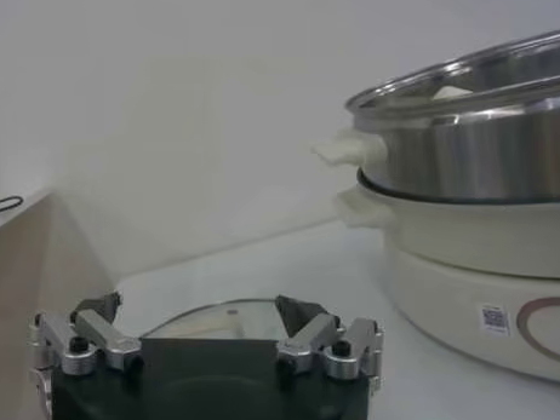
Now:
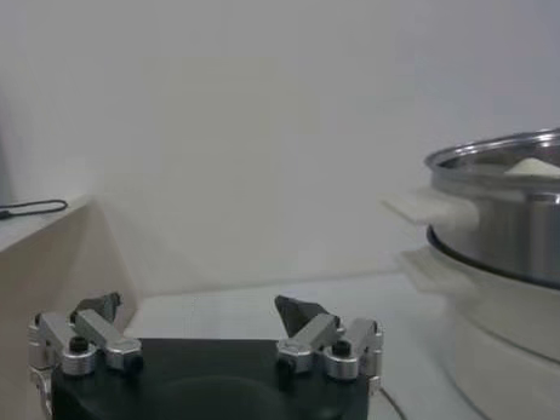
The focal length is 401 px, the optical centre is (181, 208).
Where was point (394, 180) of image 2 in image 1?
[338, 128]
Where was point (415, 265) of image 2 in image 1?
[348, 204]
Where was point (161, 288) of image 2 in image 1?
[135, 267]
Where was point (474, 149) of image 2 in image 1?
[392, 87]
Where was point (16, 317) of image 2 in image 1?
[0, 318]
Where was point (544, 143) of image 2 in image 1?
[453, 72]
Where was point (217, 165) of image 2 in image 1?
[168, 138]
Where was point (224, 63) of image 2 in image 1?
[158, 36]
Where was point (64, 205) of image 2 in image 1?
[20, 200]
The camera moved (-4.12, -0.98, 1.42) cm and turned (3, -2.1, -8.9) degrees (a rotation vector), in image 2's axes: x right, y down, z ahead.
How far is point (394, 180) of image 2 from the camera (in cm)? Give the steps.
Same point in image 1: (338, 128)
Lens distortion: small
Corrected for the turn = (338, 128) rotated by (-3, 2.1, 8.9) degrees = (363, 175)
Parallax in x = 363 - 394 = -31 px
Pixels from centre = 363 - 181 = 182 px
Depth = (focal length * move right - pixels from centre * move ahead) / parallax = (401 * (-4.12) - 182 * 1.42) / (-31) = (-1652.12 - 258.44) / (-31) = -1910.56 / (-31) = 61.6 cm
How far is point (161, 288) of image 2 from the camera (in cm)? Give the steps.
Same point in image 1: (135, 267)
Lens distortion: small
Corrected for the turn = (135, 267) rotated by (-3, 2.1, 8.9) degrees = (139, 282)
Parallax in x = 139 - 161 = -22 px
Pixels from centre = 139 - 181 = -42 px
Depth = (focal length * move right - pixels from centre * move ahead) / parallax = (401 * (-4.12) - (-42) * 1.42) / (-22) = (-1652.12 - (-59.64)) / (-22) = -1592.48 / (-22) = 72.4 cm
